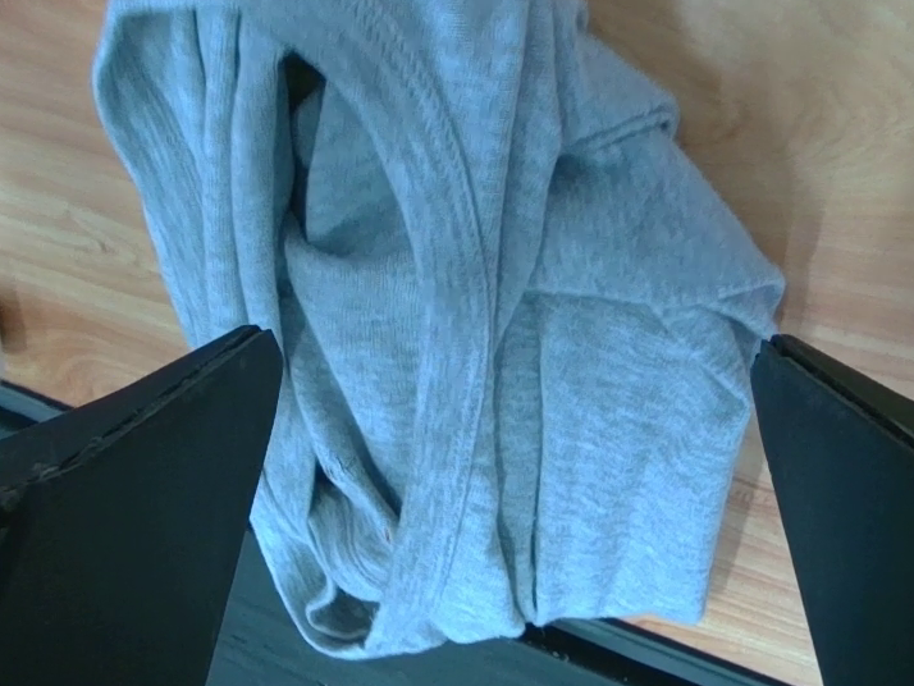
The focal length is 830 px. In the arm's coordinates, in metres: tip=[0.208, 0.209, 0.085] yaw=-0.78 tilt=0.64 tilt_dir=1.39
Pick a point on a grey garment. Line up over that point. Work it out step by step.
Grey garment: pixel (430, 205)
Spot straight below the gripper: (579, 273)
Offset right in the image ≈ -0.025 m
Offset up in the image ≈ 0.019 m
Image right, in the arm's axes = (cos(yaw), sin(yaw)) = (cos(-0.78), sin(-0.78)) = (0.711, -0.703)
Image up, in the arm's axes = (-sin(yaw), cos(yaw)) = (0.703, 0.711)
Move = offset right × image right + offset up × image up = -0.025 × (0.711, -0.703) + 0.019 × (0.703, 0.711) = (-0.004, 0.031) m
New position = tip + move = (0.208, 0.209) + (-0.004, 0.031) = (0.204, 0.240) m
Length of the move = √((-0.004)² + 0.031²) = 0.031 m
Lined up before the move (within 0.02 m)? 0.031 ≥ 0.02, so no
